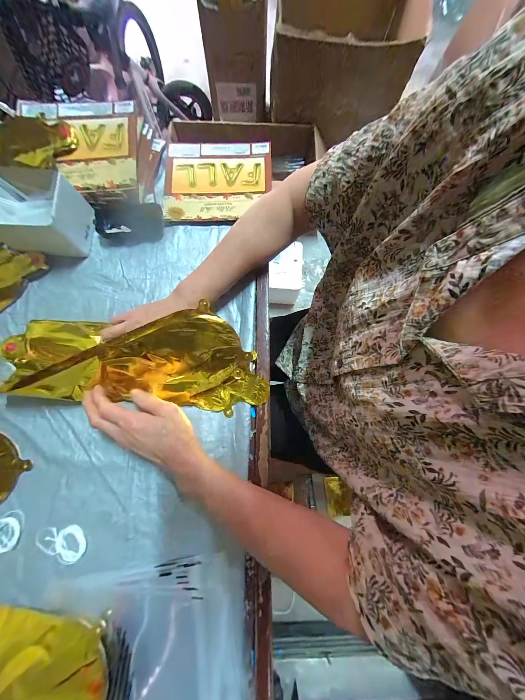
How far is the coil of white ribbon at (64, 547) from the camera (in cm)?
31.5
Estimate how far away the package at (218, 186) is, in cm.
42.1
